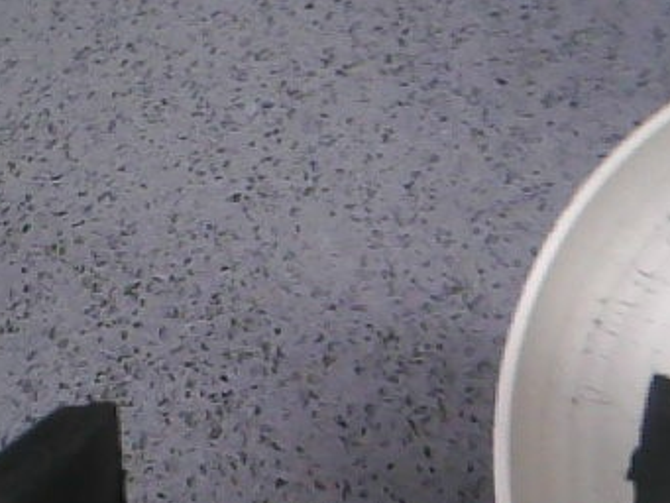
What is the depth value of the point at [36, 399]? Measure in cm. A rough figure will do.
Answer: From the viewpoint of this photo, the point at [36, 399] is 25 cm away.
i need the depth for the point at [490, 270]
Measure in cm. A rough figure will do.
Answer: From the viewpoint of this photo, the point at [490, 270] is 24 cm away.
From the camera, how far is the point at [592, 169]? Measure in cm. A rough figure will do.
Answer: The depth of the point at [592, 169] is 24 cm.
